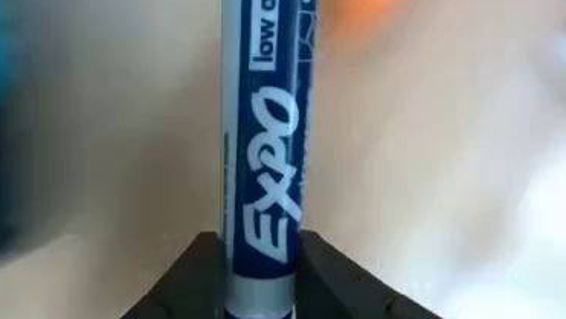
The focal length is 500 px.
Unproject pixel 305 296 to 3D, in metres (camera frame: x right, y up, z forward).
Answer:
(0.004, -0.024, 0.087)

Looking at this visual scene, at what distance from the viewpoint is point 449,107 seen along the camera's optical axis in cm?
14.2

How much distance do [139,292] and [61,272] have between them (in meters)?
0.019

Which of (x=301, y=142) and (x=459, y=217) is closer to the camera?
(x=301, y=142)

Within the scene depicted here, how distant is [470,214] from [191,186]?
8.2cm

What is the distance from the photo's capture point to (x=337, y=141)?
0.428ft

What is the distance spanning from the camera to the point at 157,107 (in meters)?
0.112

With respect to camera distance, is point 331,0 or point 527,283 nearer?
point 331,0

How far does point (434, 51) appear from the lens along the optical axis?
5.42 inches

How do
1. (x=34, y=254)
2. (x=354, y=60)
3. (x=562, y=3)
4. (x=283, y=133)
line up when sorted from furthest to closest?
(x=562, y=3), (x=354, y=60), (x=34, y=254), (x=283, y=133)

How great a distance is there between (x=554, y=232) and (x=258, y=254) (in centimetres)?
11.3

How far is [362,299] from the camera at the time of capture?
0.075m

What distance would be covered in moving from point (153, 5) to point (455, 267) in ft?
0.361

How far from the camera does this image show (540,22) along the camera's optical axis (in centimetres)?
14.9

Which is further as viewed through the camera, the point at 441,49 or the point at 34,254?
the point at 441,49

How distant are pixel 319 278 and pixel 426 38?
0.264 feet

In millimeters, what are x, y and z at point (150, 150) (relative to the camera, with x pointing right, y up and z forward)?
(-31, 2, 113)

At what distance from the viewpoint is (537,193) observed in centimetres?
15.7

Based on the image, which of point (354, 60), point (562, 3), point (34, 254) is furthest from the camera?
point (562, 3)

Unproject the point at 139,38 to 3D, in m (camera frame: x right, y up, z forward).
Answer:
(-0.032, 0.027, 0.109)

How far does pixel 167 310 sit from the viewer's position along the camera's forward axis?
0.067 m

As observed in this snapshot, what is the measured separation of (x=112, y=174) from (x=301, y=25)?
2.24 inches

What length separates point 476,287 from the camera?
15.3cm
